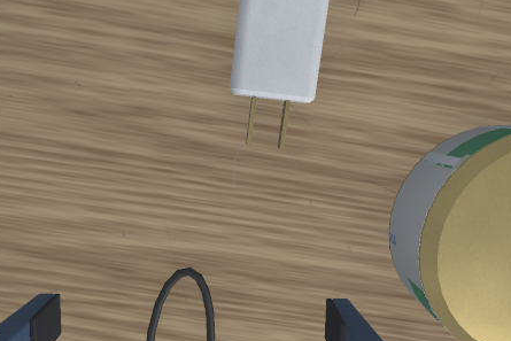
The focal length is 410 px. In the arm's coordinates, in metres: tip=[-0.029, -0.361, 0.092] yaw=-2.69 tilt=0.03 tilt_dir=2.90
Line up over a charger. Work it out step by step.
Charger: at (279, 35)
Going straight down, the gripper lands at: (202, 250)
Error right in the image ≈ 0.027 m
Error up in the image ≈ 0.086 m
Image right, in the arm's axes = (cos(yaw), sin(yaw)) = (cos(-2.69), sin(-2.69)) = (-0.900, -0.436)
Image up, in the arm's axes = (-sin(yaw), cos(yaw)) = (0.436, -0.900)
Move = error right × image right + error up × image up = 0.027 × (-0.900, -0.436) + 0.086 × (0.436, -0.900) = (0.013, -0.089) m
Target = tip + move = (-0.029, -0.361) + (0.013, -0.089) = (-0.016, -0.450) m
Length of the move = √(0.013² + (-0.089)²) = 0.090 m
Lined up to begin with (within 0.02 m)? 0.090 ≥ 0.02, so no
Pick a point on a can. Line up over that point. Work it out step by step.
Can: at (467, 238)
Going straight down, the gripper lands at: (202, 250)
Error right in the image ≈ 0.091 m
Error up in the image ≈ 0.017 m
Image right, in the arm's axes = (cos(yaw), sin(yaw)) = (cos(-2.69), sin(-2.69)) = (-0.900, -0.436)
Image up, in the arm's axes = (-sin(yaw), cos(yaw)) = (0.436, -0.900)
Move = error right × image right + error up × image up = 0.091 × (-0.900, -0.436) + 0.017 × (0.436, -0.900) = (-0.074, -0.055) m
Target = tip + move = (-0.029, -0.361) + (-0.074, -0.055) = (-0.103, -0.416) m
Length of the move = √((-0.074)² + (-0.055)²) = 0.092 m
Lined up to begin with (within 0.02 m)? 0.092 ≥ 0.02, so no
